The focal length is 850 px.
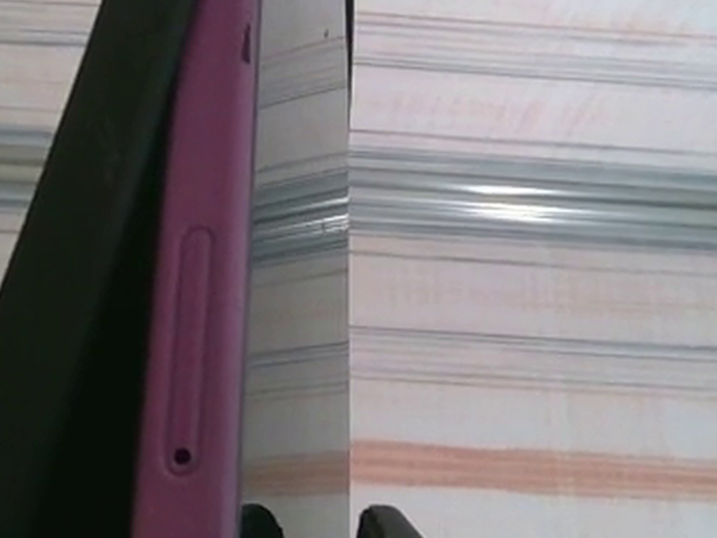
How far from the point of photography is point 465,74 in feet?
2.245

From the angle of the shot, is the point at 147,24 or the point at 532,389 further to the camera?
the point at 532,389

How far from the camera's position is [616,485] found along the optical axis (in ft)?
2.411

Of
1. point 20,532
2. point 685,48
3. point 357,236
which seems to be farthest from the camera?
point 357,236

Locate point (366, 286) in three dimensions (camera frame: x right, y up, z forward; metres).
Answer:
(0.005, -0.016, 0.778)

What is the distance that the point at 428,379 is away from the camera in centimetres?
74.9

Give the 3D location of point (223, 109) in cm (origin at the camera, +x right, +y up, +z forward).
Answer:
(-1.3, 1.5, 8.0)

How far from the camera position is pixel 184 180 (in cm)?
7.7

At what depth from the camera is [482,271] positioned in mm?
803

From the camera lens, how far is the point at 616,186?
2.685 ft

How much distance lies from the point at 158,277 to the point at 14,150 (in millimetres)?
749

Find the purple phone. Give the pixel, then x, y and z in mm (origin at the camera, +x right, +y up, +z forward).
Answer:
[193,400], at (-14, -11, 71)

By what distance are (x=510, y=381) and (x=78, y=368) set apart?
0.715m

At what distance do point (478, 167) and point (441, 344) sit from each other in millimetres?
168

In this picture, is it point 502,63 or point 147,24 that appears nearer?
point 147,24

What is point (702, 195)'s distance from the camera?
830mm

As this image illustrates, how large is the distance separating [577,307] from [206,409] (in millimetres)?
760

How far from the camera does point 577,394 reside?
2.508ft
